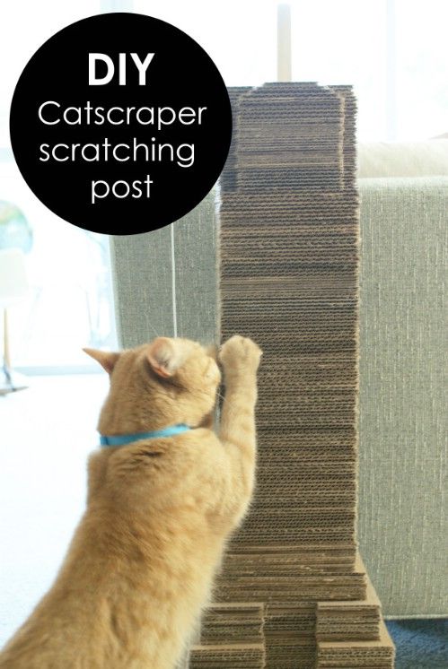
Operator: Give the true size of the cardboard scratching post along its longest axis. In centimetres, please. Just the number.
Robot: 54.0
